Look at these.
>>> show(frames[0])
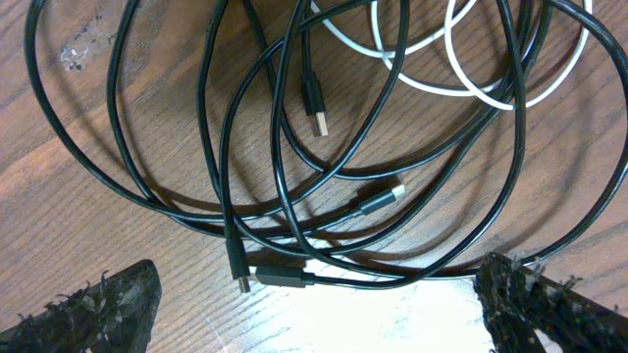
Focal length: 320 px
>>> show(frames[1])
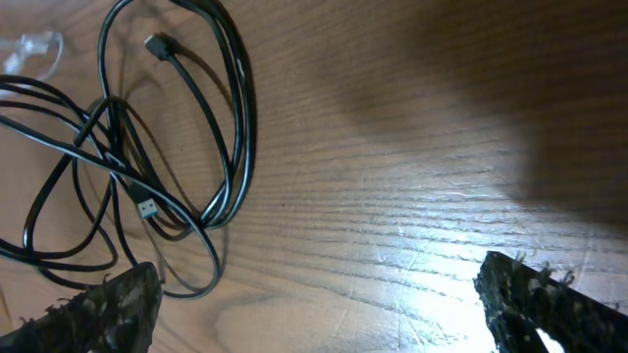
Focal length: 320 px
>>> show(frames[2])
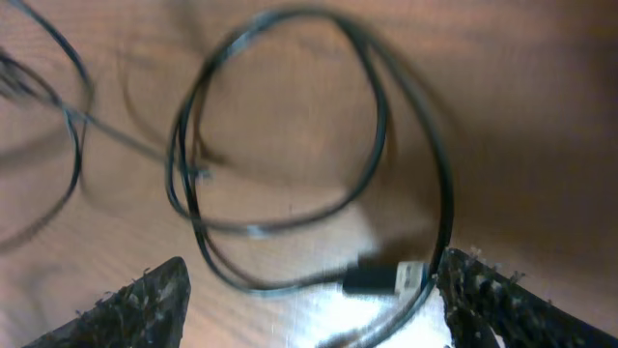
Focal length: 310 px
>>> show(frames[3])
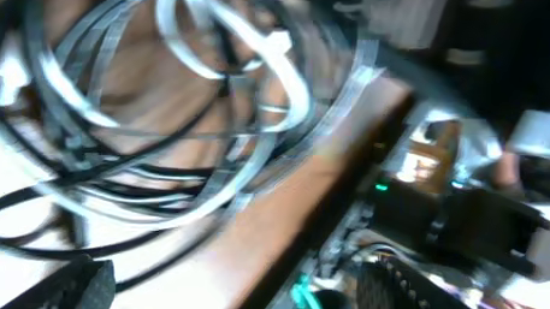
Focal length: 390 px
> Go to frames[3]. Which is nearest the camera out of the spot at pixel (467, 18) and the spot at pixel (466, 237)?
The spot at pixel (467, 18)
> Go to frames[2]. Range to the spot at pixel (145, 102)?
25.6cm
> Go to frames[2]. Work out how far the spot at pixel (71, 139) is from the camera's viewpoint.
30.0cm
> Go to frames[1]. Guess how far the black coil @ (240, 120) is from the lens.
18.2cm
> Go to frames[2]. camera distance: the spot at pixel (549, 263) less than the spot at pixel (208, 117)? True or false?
True
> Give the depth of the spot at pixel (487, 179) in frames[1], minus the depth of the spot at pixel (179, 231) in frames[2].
-10.1cm
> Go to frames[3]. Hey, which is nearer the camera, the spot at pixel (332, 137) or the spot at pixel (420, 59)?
The spot at pixel (420, 59)
